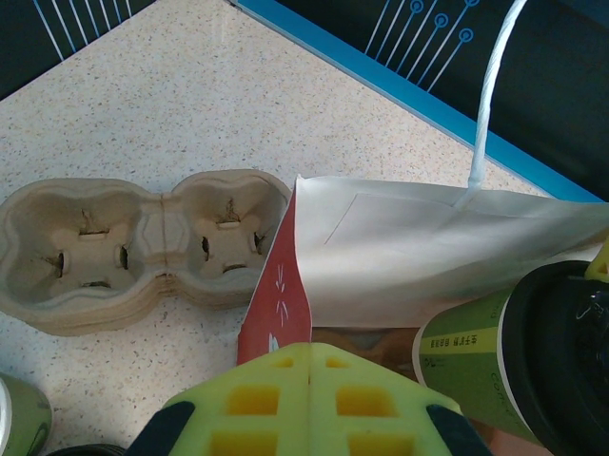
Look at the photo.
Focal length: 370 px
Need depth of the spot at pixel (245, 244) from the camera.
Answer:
32.8 cm.
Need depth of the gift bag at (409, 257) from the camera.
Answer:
17.1 cm.
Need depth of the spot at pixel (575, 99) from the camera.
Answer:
45.5 cm.
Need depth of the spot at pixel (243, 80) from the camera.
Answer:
47.4 cm.
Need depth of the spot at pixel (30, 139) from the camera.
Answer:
37.9 cm.
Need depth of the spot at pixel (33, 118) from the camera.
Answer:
38.9 cm.
